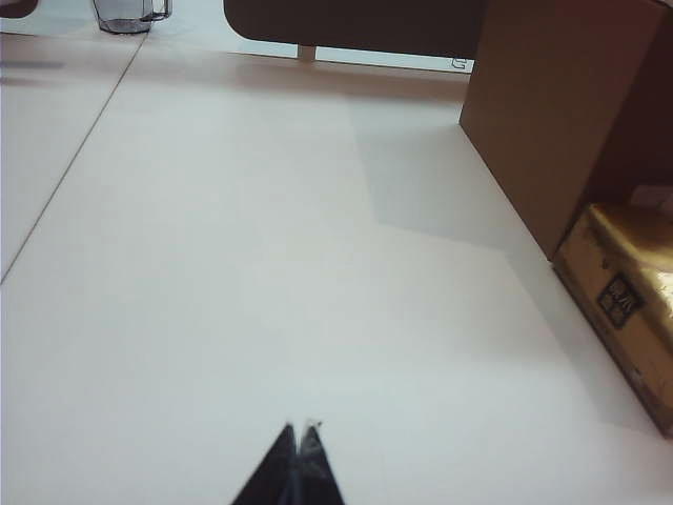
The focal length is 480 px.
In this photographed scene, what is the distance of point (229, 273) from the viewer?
302mm

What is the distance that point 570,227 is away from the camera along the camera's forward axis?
1.090 feet

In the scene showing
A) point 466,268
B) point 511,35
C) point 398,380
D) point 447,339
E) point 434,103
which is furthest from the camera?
point 434,103

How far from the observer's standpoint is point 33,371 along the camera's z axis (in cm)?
23.3

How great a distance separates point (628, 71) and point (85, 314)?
1.092 feet

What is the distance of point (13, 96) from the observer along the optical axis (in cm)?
45.1

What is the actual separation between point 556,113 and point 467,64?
0.376 metres

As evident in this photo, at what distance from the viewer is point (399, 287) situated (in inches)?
12.24

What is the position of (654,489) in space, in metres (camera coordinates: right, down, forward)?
(0.145, 0.111, 0.224)

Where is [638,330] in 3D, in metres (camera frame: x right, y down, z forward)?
(0.160, 0.042, 0.262)

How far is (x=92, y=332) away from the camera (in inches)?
10.00

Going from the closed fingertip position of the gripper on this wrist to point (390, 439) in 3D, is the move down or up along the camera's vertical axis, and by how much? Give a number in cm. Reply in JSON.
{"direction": "down", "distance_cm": 5.0}

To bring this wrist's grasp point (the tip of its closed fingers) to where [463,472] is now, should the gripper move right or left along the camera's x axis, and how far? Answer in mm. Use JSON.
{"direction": "right", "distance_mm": 63}

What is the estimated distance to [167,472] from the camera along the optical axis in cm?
20.4

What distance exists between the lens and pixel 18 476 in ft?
0.640

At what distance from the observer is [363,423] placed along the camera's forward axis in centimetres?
23.3

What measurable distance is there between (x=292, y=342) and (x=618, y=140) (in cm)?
23.0

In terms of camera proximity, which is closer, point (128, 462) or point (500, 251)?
point (128, 462)

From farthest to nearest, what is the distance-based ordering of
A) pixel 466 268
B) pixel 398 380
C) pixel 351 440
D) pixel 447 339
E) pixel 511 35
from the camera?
1. pixel 511 35
2. pixel 466 268
3. pixel 447 339
4. pixel 398 380
5. pixel 351 440

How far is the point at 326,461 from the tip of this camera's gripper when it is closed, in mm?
133

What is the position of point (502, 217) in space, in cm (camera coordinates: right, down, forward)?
(12.8, -3.0, 39.1)

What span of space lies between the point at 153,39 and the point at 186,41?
4.1 centimetres

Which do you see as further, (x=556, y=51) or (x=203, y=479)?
(x=556, y=51)

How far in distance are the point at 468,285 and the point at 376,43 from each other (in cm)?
41.4

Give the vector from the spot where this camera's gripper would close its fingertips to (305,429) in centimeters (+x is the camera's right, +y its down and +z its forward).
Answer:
(-1.0, 4.5, 13.2)

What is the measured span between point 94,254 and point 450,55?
517mm

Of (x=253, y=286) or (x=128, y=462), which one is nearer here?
(x=128, y=462)
